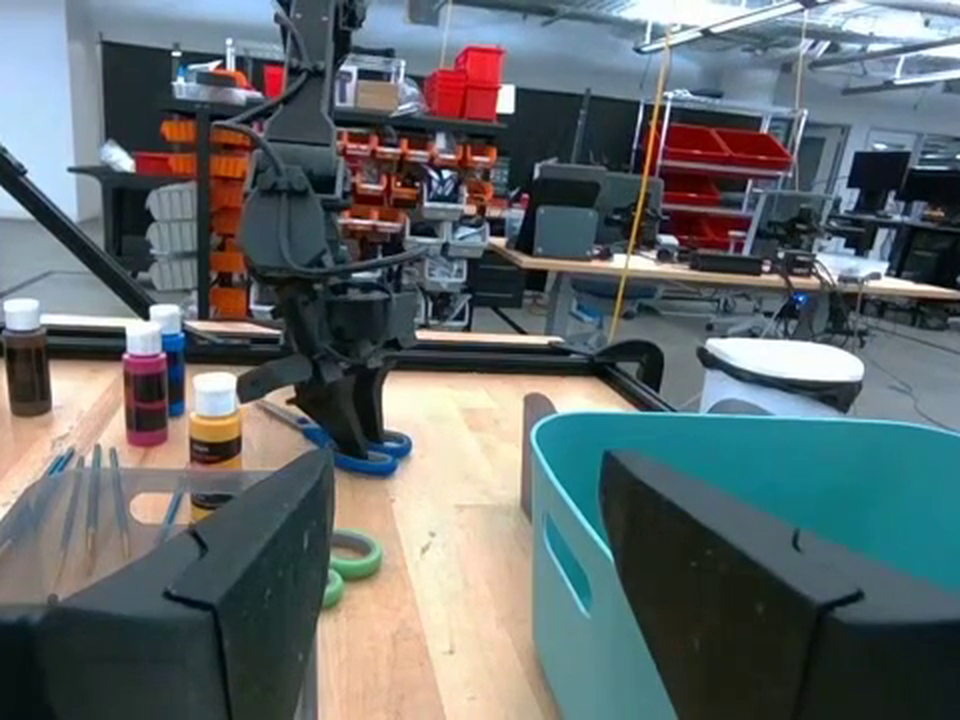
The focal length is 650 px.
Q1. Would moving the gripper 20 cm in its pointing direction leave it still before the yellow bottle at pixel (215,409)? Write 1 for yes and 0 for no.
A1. 1

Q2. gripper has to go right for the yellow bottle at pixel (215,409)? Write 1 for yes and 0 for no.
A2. 0

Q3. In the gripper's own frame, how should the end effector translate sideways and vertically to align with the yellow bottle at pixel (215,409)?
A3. 13.7 cm left, 12.2 cm down

